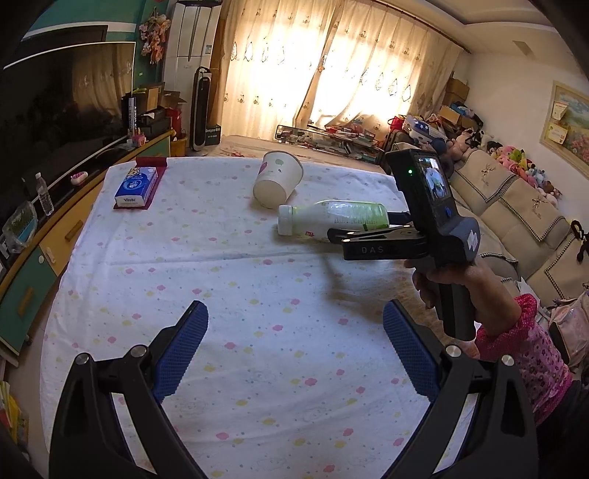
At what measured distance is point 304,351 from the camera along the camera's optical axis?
0.644 ft

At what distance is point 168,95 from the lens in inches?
60.30

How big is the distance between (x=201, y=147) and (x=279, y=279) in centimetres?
240.1

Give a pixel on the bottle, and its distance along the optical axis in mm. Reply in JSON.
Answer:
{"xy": [331, 219], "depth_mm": 280}

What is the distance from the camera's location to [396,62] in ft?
6.225

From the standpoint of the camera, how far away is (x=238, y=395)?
15.3 cm

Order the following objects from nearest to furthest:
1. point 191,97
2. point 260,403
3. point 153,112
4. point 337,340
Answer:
point 260,403
point 337,340
point 153,112
point 191,97

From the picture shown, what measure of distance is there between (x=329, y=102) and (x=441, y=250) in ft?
9.203

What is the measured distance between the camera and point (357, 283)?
0.904 feet

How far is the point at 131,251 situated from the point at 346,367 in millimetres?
281

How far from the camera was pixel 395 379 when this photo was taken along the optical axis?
0.184m

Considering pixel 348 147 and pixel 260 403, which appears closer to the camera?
pixel 260 403

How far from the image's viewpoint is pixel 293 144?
238.9cm

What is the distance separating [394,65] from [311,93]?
3.725 feet

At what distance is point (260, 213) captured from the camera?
0.342 m

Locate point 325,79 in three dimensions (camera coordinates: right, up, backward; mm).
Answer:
(378, 1928, -2167)

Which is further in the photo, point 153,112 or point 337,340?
point 153,112

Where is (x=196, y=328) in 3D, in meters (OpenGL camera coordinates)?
(-0.047, -0.041, -0.097)
